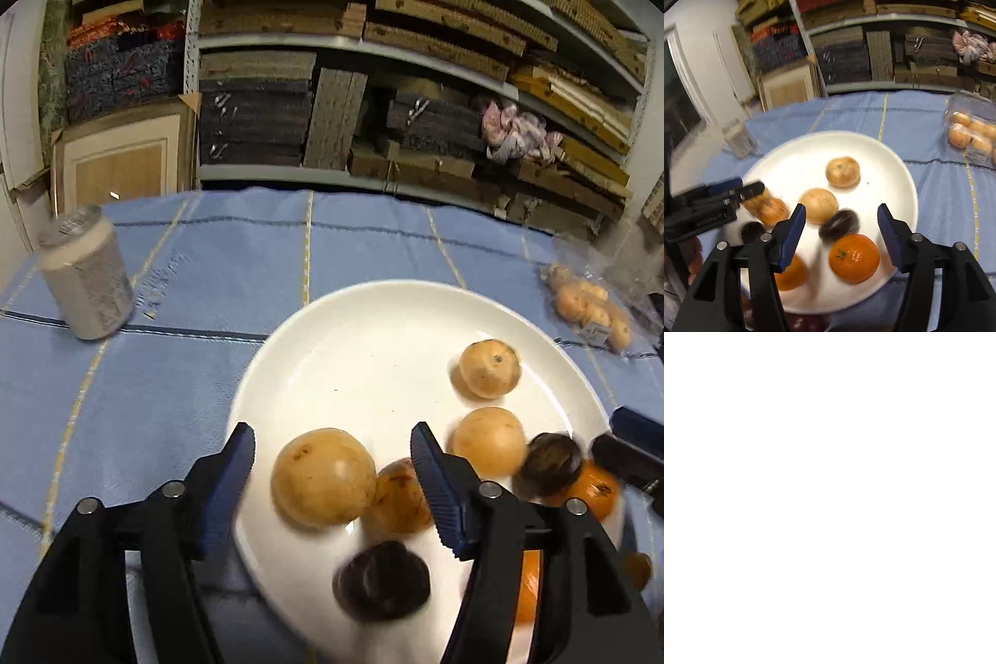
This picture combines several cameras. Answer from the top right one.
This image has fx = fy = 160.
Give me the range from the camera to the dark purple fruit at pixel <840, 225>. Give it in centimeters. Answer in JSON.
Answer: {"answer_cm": 13.5}
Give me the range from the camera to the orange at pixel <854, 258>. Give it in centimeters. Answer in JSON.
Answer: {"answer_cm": 10.9}
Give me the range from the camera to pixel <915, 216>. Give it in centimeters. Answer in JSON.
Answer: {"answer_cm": 12.8}
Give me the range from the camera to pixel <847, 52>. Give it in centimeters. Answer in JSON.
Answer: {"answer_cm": 92.0}
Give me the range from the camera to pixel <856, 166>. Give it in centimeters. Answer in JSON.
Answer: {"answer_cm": 19.5}
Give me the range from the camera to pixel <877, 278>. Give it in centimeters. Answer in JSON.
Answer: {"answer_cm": 10.2}
